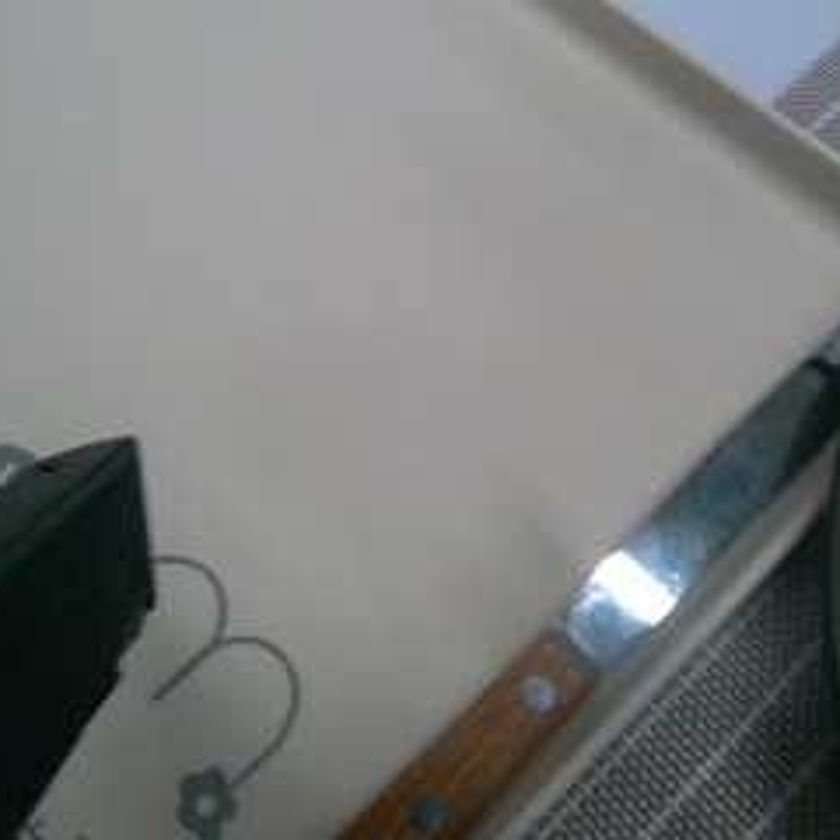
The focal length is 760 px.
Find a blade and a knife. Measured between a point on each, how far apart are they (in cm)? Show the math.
Blade: at (649, 572), depth ≈ 14.8 cm
Knife: at (439, 796), depth ≈ 13.2 cm
Gap in the image plane ≈ 5.4 cm
Depth gap = 14.8 - 13.2 = 1.6 cm
Distance = √(gap in the image plane² + depth gap²) = √(5.4² + 1.6²) = 5.6 cm
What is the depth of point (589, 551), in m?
0.15
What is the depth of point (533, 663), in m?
0.14
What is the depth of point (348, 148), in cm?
18.9
